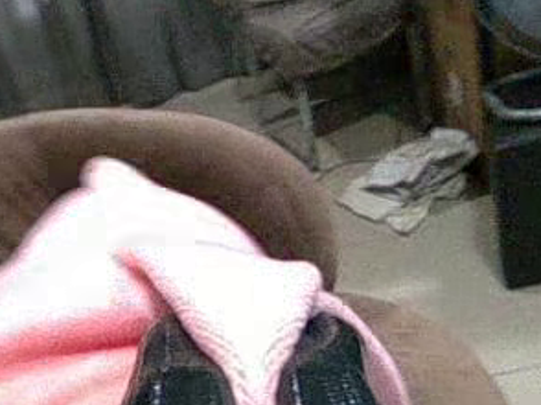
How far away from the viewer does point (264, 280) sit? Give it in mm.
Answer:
Point (264, 280) sits about 94 millimetres away.
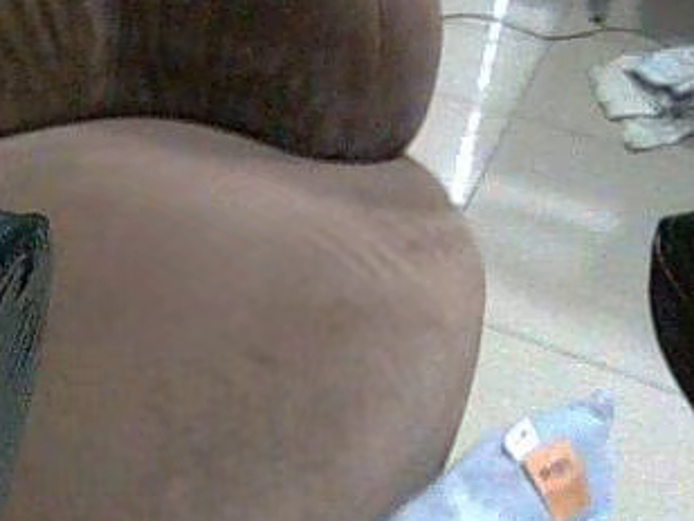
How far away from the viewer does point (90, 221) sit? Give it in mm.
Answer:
Point (90, 221) sits about 751 millimetres away.
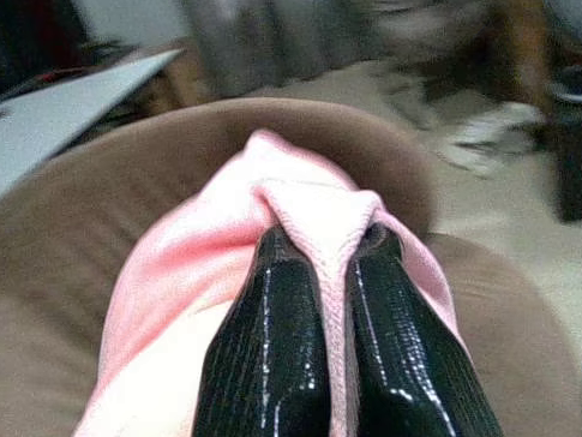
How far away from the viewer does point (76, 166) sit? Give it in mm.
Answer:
Point (76, 166) sits about 777 millimetres away.
